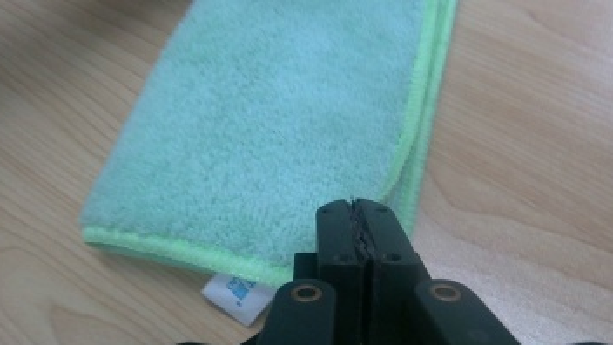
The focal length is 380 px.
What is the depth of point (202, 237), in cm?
14.0
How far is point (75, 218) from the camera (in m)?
0.165
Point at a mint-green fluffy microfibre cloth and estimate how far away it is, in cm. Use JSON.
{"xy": [279, 124], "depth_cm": 16.5}
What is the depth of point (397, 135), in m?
0.156
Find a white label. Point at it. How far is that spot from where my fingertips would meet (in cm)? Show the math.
Where the fingertips would meet: at (348, 230), depth ≈ 11.2 cm
White label: at (242, 297), depth ≈ 12.3 cm
Forward = object depth - fingertip depth = 12.3 - 11.2 = 1.1 cm
Right of the fingertips ≈ -3.3 cm
Down from the fingertips ≈ 2.2 cm
Total distance = sqrt(forward^2 + right^2 + down^2) = sqrt(1.1^2 + (-3.3)^2 + 2.2^2) = 4.1 cm
